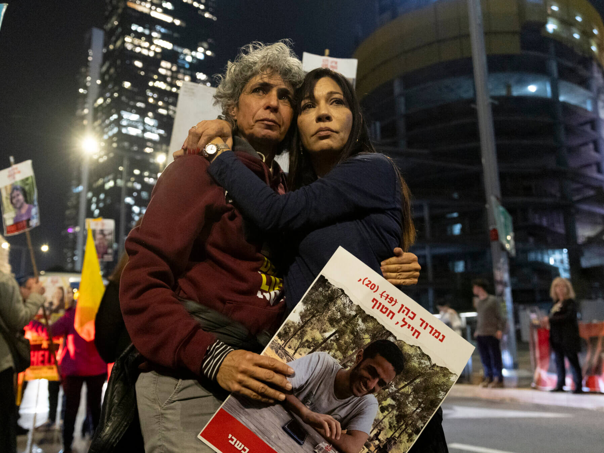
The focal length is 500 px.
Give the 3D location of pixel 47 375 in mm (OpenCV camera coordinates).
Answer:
(-3693, 2156, 7079)

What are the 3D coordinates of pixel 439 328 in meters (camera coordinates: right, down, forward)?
(0.37, 0.28, 1.37)

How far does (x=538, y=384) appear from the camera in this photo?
10.2 m

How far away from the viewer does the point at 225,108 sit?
7.43 feet

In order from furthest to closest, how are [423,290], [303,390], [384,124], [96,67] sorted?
[384,124] > [423,290] > [96,67] > [303,390]

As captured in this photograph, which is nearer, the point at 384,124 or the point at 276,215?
the point at 276,215

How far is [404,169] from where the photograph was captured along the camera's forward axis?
5880 centimetres

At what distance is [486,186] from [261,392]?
1212 cm

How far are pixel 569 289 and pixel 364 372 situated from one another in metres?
9.22

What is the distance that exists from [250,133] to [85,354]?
4890mm

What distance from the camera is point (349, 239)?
1.62 metres

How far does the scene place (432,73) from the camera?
60487 mm

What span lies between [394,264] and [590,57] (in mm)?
71220

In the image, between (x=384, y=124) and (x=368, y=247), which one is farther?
(x=384, y=124)

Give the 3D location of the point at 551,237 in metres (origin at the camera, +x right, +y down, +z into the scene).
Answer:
(29.05, 1.23, 59.11)

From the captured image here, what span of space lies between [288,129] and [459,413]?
7.16 metres

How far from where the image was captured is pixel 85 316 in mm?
5612

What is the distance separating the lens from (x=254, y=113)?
2.04 m

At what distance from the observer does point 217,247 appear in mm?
1638

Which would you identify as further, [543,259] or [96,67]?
[543,259]

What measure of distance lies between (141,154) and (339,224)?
54.2ft

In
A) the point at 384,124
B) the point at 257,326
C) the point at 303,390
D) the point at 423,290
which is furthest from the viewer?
the point at 384,124

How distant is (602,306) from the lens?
2925cm
